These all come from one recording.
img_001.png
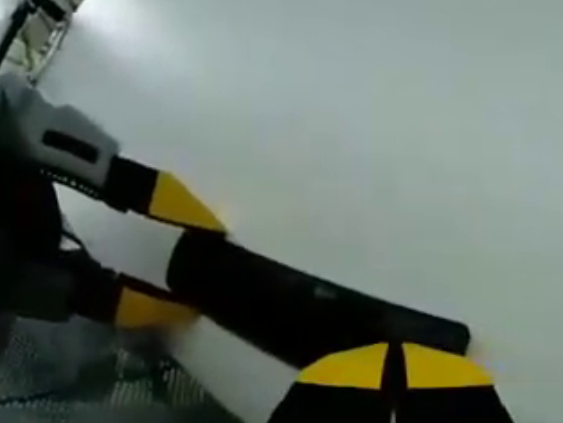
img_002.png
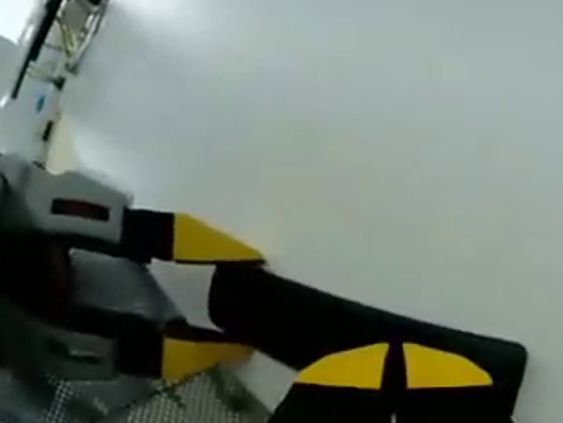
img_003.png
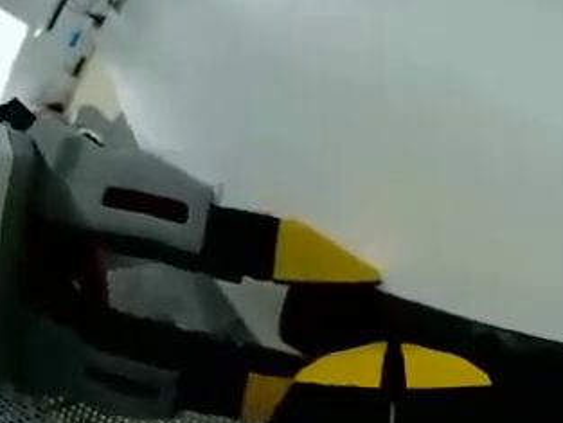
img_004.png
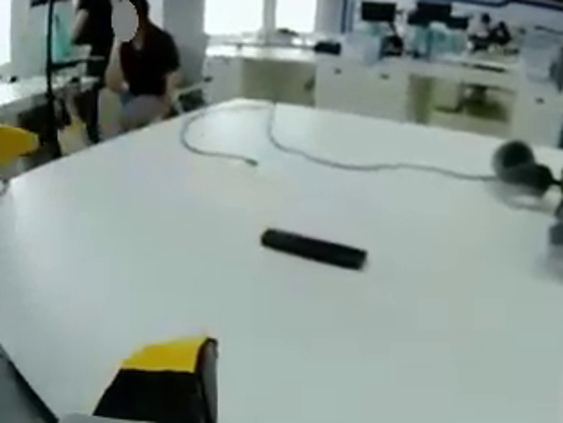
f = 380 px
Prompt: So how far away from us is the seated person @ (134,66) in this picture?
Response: 1973 mm

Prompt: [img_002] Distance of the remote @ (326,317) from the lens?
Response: 149 mm

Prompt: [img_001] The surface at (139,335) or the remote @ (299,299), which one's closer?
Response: the remote @ (299,299)

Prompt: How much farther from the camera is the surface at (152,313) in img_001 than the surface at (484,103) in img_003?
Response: 37 mm

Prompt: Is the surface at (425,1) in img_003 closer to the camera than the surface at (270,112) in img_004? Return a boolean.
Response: true

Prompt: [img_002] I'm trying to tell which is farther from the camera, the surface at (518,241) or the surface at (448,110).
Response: the surface at (448,110)

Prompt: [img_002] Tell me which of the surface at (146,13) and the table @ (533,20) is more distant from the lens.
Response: the surface at (146,13)

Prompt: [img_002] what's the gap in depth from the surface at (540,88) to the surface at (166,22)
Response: 245 mm

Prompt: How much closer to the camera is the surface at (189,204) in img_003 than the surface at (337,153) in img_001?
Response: 56 mm

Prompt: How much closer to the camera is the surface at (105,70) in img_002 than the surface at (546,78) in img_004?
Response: 1919 mm

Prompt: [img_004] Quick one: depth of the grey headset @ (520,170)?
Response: 591 mm

